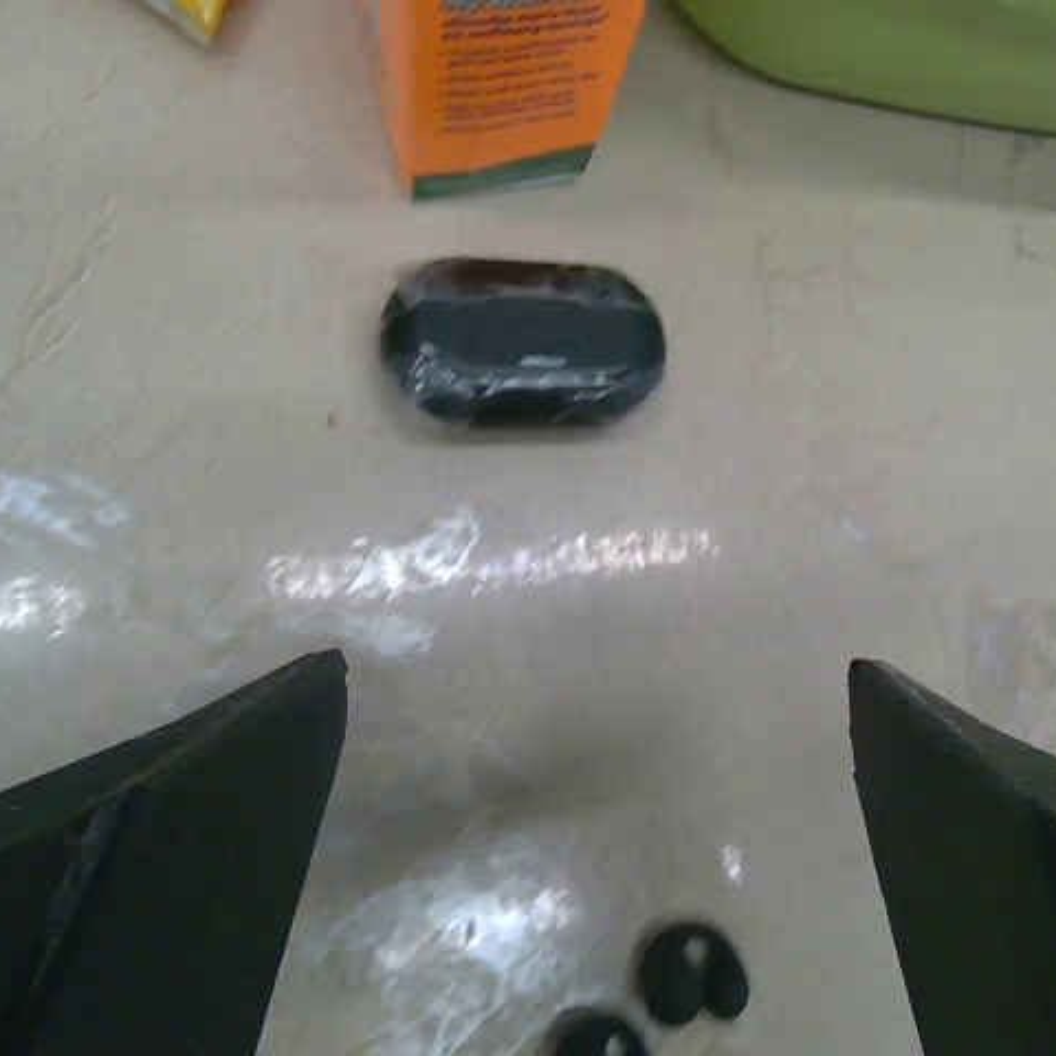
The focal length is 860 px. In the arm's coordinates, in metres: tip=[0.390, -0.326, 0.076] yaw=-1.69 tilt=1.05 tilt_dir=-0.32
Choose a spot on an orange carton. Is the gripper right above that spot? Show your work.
Orange carton: at (498, 89)
Going straight down, the gripper lands at: (520, 679)
Offset right in the image ≈ -0.018 m
Offset up in the image ≈ 0.116 m
Image right, in the arm's axes = (cos(yaw), sin(yaw)) = (cos(-1.69), sin(-1.69)) = (-0.119, -0.993)
Image up, in the arm's axes = (-sin(yaw), cos(yaw)) = (0.993, -0.119)
Move = offset right × image right + offset up × image up = -0.018 × (-0.119, -0.993) + 0.116 × (0.993, -0.119) = (0.117, 0.004) m
New position = tip + move = (0.390, -0.326) + (0.117, 0.004) = (0.507, -0.322) m
Length of the move = √(0.117² + 0.004²) = 0.117 m
Lined up (within 0.02 m)? 0.117 ≥ 0.02, so no
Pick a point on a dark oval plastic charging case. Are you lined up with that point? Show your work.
Dark oval plastic charging case: at (522, 348)
Going straight down, the gripper lands at: (520, 679)
Offset right in the image ≈ -0.006 m
Offset up in the image ≈ 0.071 m
Image right, in the arm's axes = (cos(yaw), sin(yaw)) = (cos(-1.69), sin(-1.69)) = (-0.119, -0.993)
Image up, in the arm's axes = (-sin(yaw), cos(yaw)) = (0.993, -0.119)
Move = offset right × image right + offset up × image up = -0.006 × (-0.119, -0.993) + 0.071 × (0.993, -0.119) = (0.071, -0.002) m
New position = tip + move = (0.390, -0.326) + (0.071, -0.002) = (0.461, -0.328) m
Length of the move = √(0.071² + (-0.002)²) = 0.071 m
Lined up (within 0.02 m)? 0.071 ≥ 0.02, so no
